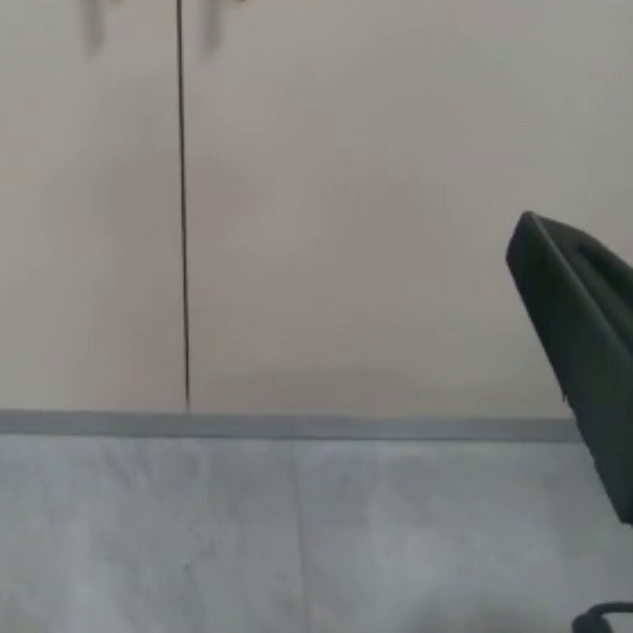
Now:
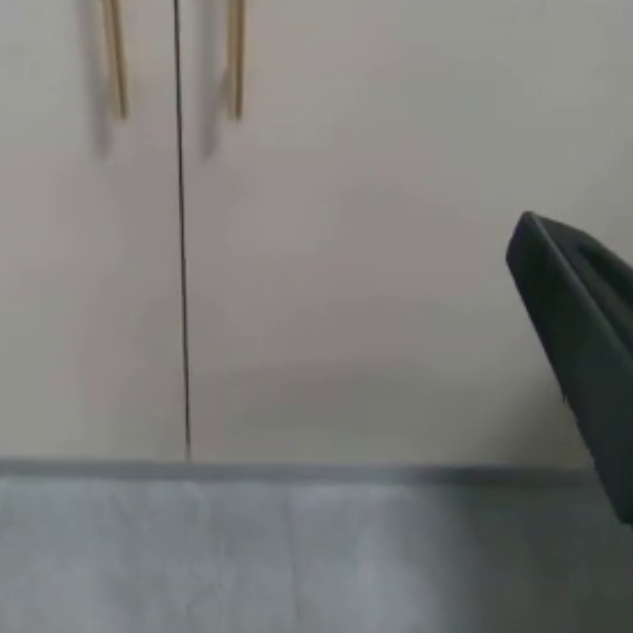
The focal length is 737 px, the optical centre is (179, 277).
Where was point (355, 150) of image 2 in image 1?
[370, 47]
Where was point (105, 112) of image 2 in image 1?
[98, 1]
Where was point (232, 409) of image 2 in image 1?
[235, 352]
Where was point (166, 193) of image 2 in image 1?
[165, 99]
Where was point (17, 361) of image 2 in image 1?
[4, 297]
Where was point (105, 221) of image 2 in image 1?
[98, 131]
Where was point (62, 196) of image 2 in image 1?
[51, 102]
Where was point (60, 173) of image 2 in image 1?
[49, 75]
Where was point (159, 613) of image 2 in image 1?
[157, 572]
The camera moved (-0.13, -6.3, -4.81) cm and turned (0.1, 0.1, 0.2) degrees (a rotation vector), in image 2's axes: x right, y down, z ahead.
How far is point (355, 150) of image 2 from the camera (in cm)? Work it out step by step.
Same point in image 1: (370, 47)
Lens distortion: small
Without the rotation = (370, 47) rotated by (-0.1, -0.1, -0.2) degrees = (368, 48)
Parallax in y = 48 - 150 = -102 px
Pixels from centre = 48 - 277 = -229 px
Depth = (focal length * move down - pixels from centre * move ahead) / parallax = (737 * (-6.3) - (-229) * (-4.81)) / (-102) = (-4643.1 - 1101.49) / (-102) = -5744.59 / (-102) = 56.3 cm
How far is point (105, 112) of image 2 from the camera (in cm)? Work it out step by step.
Same point in image 1: (98, 1)
Lens distortion: small
Without the rotation = (98, 1) rotated by (-0.1, -0.1, -0.2) degrees = (96, 3)
Parallax in y = 3 - 112 = -109 px
Pixels from centre = 3 - 277 = -274 px
Depth = (focal length * move down - pixels from centre * move ahead) / parallax = (737 * (-6.3) - (-274) * (-4.81)) / (-109) = (-4643.1 - 1317.94) / (-109) = -5961.04 / (-109) = 54.7 cm
